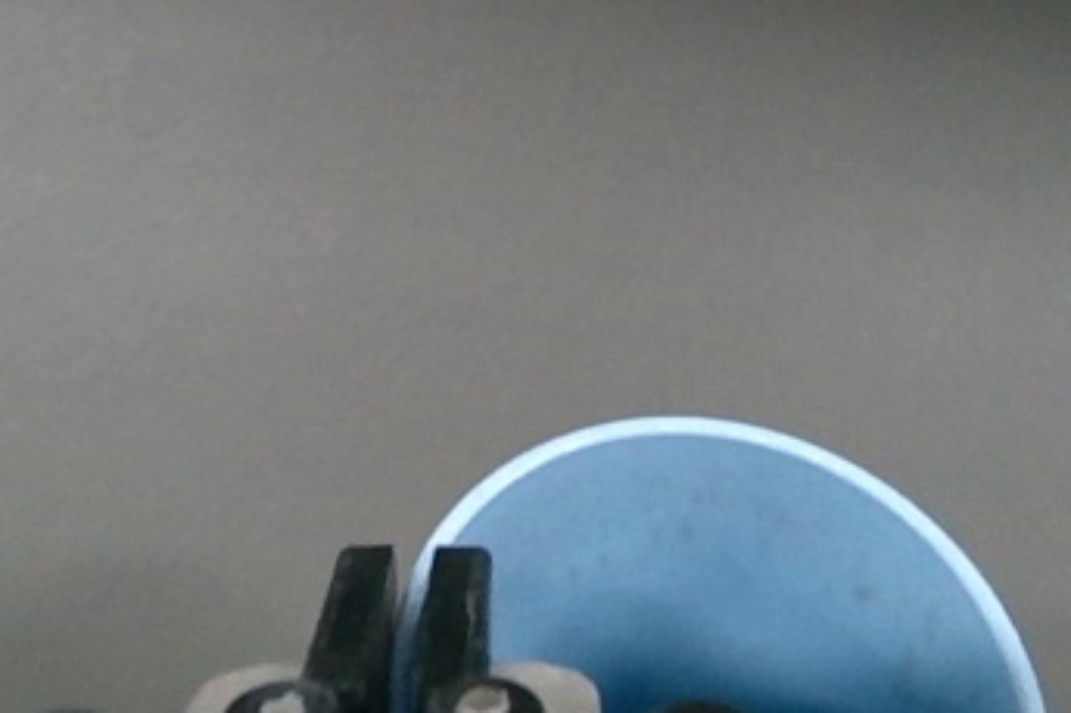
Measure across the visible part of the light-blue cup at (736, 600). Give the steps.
True size ~ 7.7 cm
Endpoints: (456, 511), (1040, 697)
Size in the image = sqrt((1040 - 456)**2 + (697 - 511)**2) = 613 px
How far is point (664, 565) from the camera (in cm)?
18.2
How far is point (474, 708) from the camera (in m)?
0.118
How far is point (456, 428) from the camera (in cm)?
38.0
